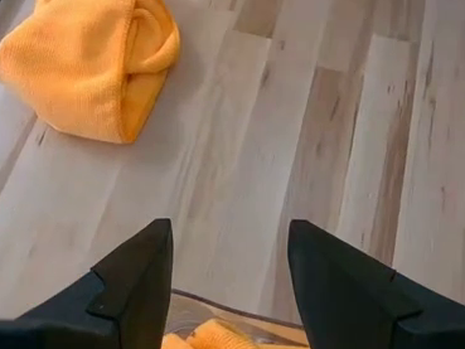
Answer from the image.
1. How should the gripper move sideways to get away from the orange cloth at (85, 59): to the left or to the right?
right
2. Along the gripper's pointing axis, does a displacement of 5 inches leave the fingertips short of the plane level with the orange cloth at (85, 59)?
yes
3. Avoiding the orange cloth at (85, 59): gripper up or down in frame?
down
